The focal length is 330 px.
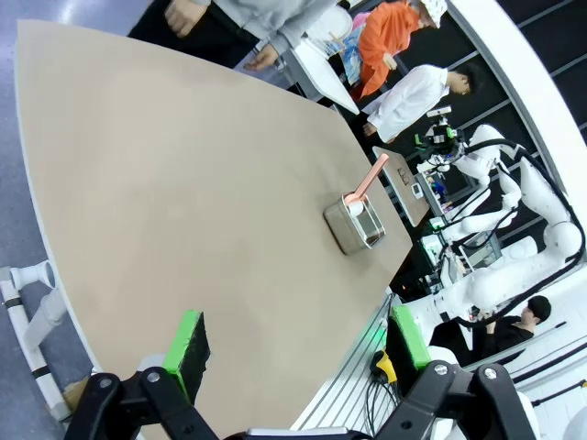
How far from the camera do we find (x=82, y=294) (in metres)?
0.233

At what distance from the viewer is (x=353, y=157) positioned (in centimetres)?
109.4

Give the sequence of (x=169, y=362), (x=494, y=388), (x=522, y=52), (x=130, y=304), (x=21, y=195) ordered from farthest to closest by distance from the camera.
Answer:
(x=522, y=52) > (x=21, y=195) > (x=130, y=304) > (x=169, y=362) > (x=494, y=388)

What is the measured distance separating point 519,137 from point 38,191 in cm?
507.0

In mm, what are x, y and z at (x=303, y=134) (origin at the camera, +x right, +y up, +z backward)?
(26, 227, -811)

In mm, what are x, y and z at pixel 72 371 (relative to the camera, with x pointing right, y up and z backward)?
(-701, -467, -827)

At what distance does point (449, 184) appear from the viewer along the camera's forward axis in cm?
465.6

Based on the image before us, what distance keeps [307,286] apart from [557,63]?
476.8 centimetres

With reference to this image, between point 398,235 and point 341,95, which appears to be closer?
point 398,235

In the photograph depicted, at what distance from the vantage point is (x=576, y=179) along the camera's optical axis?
125.01 inches

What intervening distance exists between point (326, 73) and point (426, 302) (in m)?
1.193

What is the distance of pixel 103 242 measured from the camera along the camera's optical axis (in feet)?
0.890

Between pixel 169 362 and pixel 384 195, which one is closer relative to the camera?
pixel 169 362

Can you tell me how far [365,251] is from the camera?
784 mm

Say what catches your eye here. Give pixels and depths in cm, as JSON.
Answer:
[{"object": "worktop", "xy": [165, 184], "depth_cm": 37.0}]

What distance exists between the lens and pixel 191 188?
0.403 metres

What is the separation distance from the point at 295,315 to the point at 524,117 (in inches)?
179.61

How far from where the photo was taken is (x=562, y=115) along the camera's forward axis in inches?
122.09
